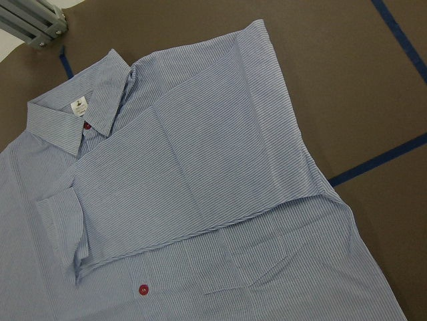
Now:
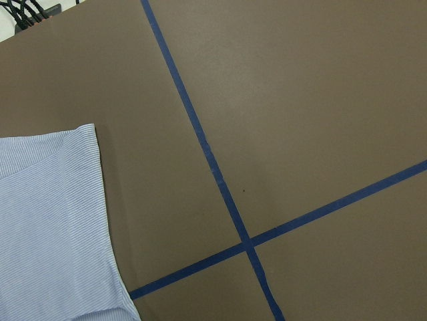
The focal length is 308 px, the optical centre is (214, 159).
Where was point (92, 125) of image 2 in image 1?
[261, 21]
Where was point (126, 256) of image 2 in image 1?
[317, 147]
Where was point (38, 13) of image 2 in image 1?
out of view
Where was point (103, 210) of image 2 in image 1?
[290, 102]
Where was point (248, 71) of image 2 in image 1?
out of view
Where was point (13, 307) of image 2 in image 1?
[207, 202]
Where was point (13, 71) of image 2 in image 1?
out of view
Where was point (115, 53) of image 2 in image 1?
out of view
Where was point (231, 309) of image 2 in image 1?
out of view
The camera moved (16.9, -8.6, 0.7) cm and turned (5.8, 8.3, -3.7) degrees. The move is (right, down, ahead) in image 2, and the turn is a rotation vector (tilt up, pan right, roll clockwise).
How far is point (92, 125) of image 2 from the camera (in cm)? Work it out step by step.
Same point in image 1: (261, 21)
Lens distortion: small
Corrected for the turn = (261, 21) rotated by (-5.8, -8.3, 3.7) degrees = (222, 60)
Shift in x = 222 - 92 = 130 px
Pixels from centre = 222 - 214 = 8 px
Depth = (focal length * move right - pixels from centre * move ahead) / shift = (308 * 16.9 - 8 * 0.7) / 130 = (5205.2 - 5.6) / 130 = 5199.6 / 130 = 40.0 cm
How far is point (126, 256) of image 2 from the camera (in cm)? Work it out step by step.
Same point in image 1: (317, 147)
Lens distortion: small
Corrected for the turn = (317, 147) rotated by (-5.8, -8.3, 3.7) degrees = (269, 183)
Shift in x = 269 - 126 = 143 px
Pixels from centre = 269 - 214 = 55 px
Depth = (focal length * move right - pixels from centre * move ahead) / shift = (308 * 16.9 - 55 * 0.7) / 143 = (5205.2 - 38.5) / 143 = 5166.7 / 143 = 36.1 cm
